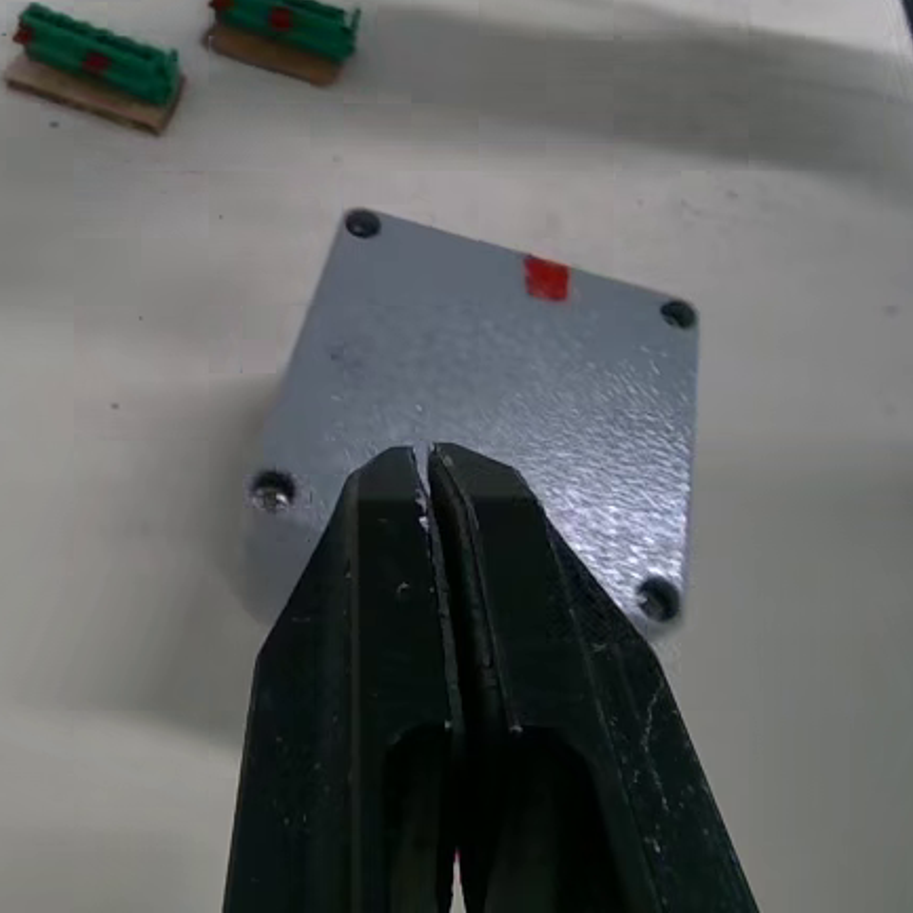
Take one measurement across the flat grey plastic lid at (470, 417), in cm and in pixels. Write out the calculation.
True size: about 7.6 cm
Edge pixels: (279, 393), (691, 446)
Apparent size = sqrt((691 - 279)^2 + (446 - 393)^2) = 415 px
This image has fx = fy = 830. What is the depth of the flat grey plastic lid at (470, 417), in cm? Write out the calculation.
Depth = focal length * true size / apparent size = 830 * 7.6 / 415 = 15.2 cm
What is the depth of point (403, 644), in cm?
6.3
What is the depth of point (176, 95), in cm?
25.3
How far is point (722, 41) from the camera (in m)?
0.317
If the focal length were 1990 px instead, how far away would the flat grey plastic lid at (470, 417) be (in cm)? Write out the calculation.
Depth = focal length * true size / apparent size = 1990 * 7.6 / 415 = 36.4 cm
